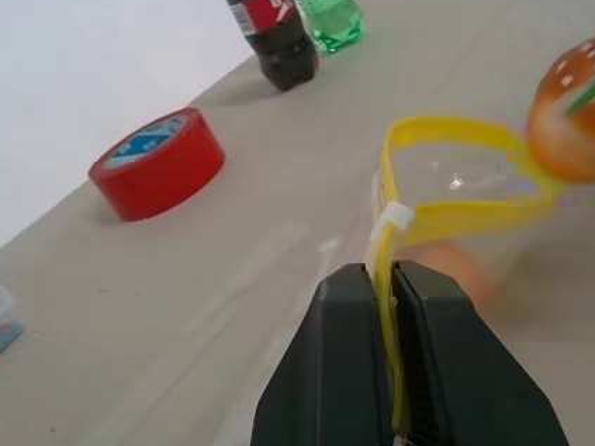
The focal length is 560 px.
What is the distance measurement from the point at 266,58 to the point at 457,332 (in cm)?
53.6

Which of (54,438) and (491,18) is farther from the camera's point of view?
(491,18)

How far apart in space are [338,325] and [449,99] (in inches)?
13.81

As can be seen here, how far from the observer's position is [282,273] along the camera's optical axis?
312 mm

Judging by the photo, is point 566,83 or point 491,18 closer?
point 566,83

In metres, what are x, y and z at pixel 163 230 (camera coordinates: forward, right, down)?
(0.445, -0.105, 0.006)

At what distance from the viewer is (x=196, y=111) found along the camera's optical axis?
1.672ft

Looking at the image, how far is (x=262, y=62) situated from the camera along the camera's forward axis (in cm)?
58.2

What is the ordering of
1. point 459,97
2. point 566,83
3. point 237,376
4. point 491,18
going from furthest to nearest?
point 491,18, point 459,97, point 237,376, point 566,83

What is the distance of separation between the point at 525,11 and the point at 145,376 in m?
0.414

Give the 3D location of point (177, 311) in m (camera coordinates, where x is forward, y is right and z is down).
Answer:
(0.331, -0.070, 0.053)

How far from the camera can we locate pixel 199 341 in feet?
0.974

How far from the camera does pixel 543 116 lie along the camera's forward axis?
0.644 ft

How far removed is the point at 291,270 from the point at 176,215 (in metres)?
0.179

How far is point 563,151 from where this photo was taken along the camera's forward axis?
0.194 m

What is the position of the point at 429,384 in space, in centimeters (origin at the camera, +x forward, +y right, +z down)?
(6.4, 1.6, 1.9)

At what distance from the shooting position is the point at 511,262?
22.9cm

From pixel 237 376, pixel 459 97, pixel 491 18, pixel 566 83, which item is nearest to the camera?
pixel 566 83

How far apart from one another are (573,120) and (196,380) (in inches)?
7.96

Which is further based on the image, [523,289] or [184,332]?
[184,332]

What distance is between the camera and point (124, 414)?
275mm

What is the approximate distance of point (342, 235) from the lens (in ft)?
1.032

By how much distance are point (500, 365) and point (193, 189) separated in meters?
0.431
